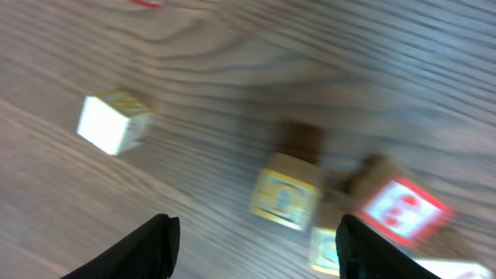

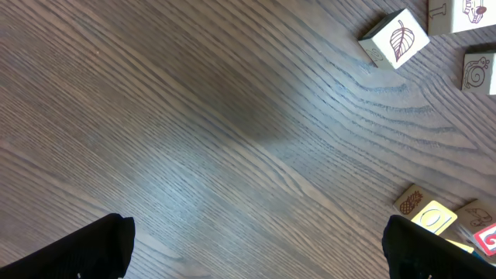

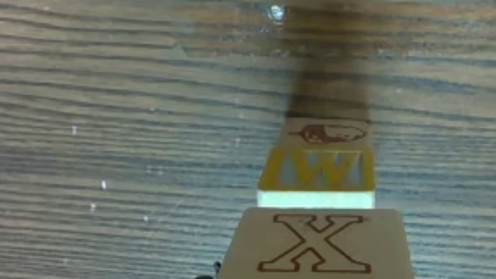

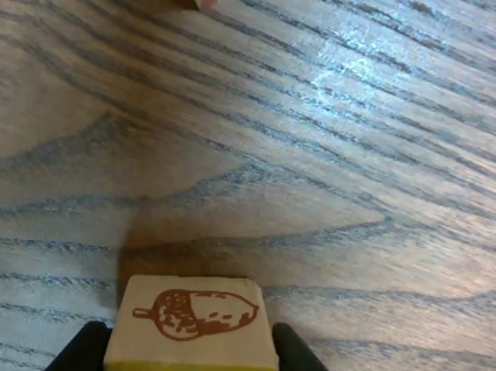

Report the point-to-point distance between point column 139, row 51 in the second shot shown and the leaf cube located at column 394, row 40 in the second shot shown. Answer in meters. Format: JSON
{"estimate_m": 0.20}
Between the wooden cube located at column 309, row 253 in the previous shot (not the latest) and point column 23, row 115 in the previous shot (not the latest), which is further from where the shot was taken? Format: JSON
{"estimate": "point column 23, row 115 in the previous shot (not the latest)"}
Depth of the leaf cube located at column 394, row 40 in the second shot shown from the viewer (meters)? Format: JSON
{"estimate_m": 0.18}
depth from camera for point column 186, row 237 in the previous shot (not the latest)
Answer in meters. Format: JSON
{"estimate_m": 0.22}
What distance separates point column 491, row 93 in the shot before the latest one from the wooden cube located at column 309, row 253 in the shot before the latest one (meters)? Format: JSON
{"estimate_m": 0.12}
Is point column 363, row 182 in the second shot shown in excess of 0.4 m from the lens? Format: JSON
{"estimate": false}
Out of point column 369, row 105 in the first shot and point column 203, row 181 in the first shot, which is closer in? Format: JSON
{"estimate": "point column 369, row 105 in the first shot"}
